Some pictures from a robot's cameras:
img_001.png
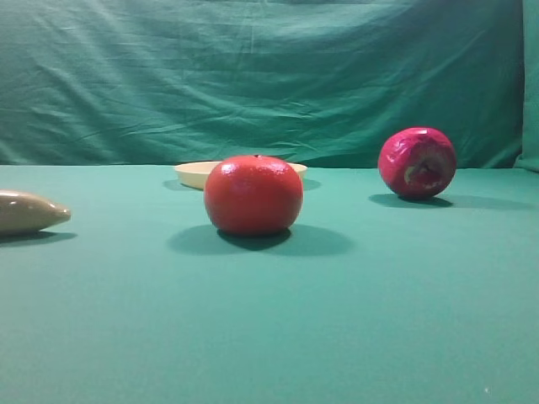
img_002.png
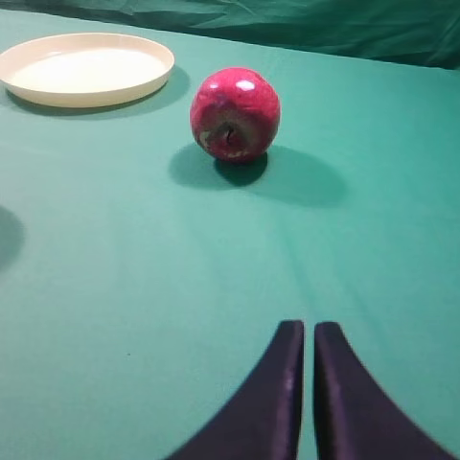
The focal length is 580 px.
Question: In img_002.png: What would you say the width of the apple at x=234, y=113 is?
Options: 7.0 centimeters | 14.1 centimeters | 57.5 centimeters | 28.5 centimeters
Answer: 7.0 centimeters

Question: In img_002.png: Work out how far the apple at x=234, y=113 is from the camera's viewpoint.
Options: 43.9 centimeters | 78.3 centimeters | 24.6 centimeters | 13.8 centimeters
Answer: 43.9 centimeters

